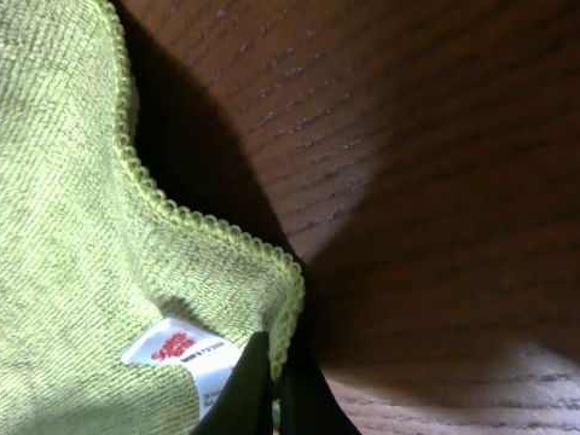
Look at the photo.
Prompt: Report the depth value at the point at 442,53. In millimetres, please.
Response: ~53 mm

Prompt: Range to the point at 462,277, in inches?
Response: ~2.5 in

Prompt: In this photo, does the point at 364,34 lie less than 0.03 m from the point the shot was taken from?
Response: No

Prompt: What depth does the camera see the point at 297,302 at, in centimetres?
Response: ~8.1 cm

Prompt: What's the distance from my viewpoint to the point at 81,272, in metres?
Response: ~0.126 m

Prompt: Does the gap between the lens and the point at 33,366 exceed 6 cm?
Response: Yes

